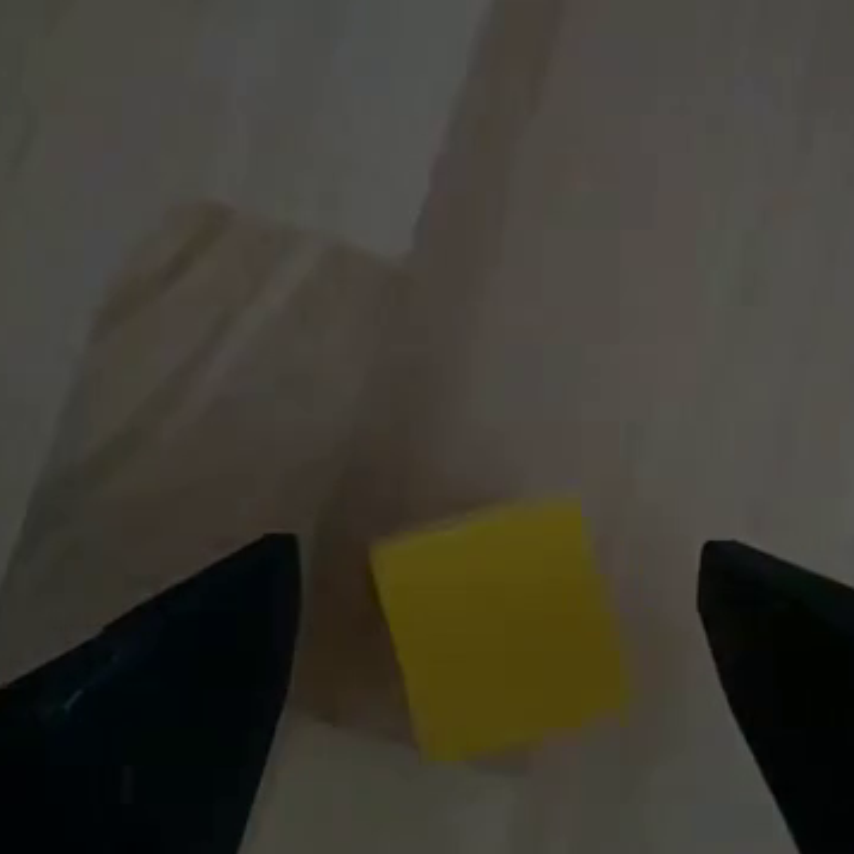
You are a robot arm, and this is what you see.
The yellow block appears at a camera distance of 0.102 m.
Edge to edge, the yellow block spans 0.028 m.
